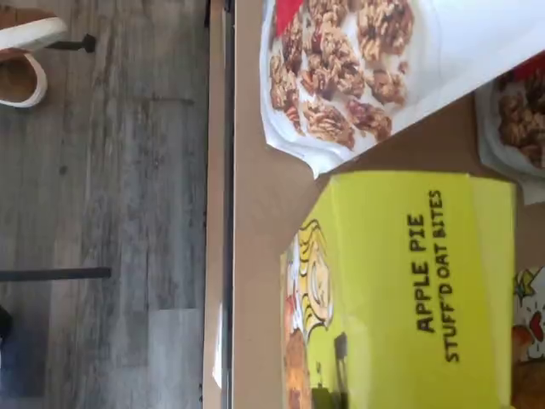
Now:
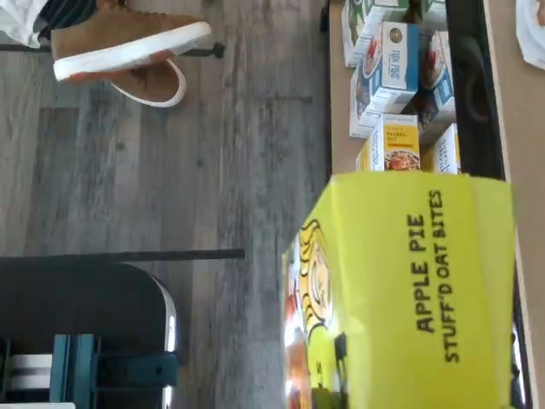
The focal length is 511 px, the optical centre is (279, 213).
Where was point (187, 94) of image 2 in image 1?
[49, 93]
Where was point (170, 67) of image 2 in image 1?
[28, 63]
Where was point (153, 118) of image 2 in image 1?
[10, 118]
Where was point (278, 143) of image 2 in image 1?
[154, 149]
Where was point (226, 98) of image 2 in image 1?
[97, 97]
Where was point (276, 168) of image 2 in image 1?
[150, 177]
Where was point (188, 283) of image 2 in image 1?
[45, 306]
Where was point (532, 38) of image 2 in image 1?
[268, 120]
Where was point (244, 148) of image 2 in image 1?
[115, 154]
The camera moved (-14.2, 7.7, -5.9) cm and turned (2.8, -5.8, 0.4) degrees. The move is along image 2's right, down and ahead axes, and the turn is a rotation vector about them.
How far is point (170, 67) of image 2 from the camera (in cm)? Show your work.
In image 1: (28, 63)
Lens distortion: small
Without the rotation = (28, 63) rotated by (-2.8, 5.8, -0.4) degrees = (91, 97)
Parallax in x = 91 - 170 = -79 px
Pixels from centre = 91 - 279 = -188 px
Depth = (focal length × move right - pixels from centre × move ahead) / parallax = (511 × (-14.2) - (-188) × (-5.9)) / (-79) = (-7256.2 - 1109.2) / (-79) = -8365.4 / (-79) = 105.9 cm
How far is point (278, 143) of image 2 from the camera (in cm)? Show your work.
In image 1: (154, 149)
Lens distortion: small
Without the rotation = (154, 149) rotated by (-2.8, 5.8, -0.4) degrees = (208, 176)
Parallax in x = 208 - 278 = -70 px
Pixels from centre = 208 - 279 = -71 px
Depth = (focal length × move right - pixels from centre × move ahead) / parallax = (511 × (-14.2) - (-71) × (-5.9)) / (-70) = (-7256.2 - 418.9) / (-70) = -7675.1 / (-70) = 109.6 cm
